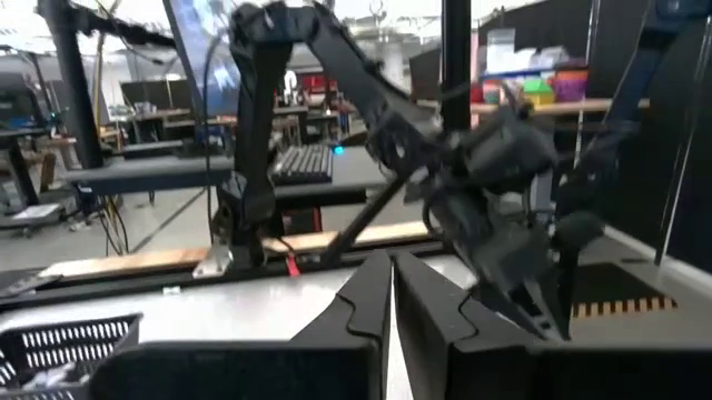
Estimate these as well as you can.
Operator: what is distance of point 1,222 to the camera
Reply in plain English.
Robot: Its depth is about 326.9 centimeters.
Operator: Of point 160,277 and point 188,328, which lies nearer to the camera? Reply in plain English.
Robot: Closer: point 188,328
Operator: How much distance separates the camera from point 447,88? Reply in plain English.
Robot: That's 55.3 centimeters.
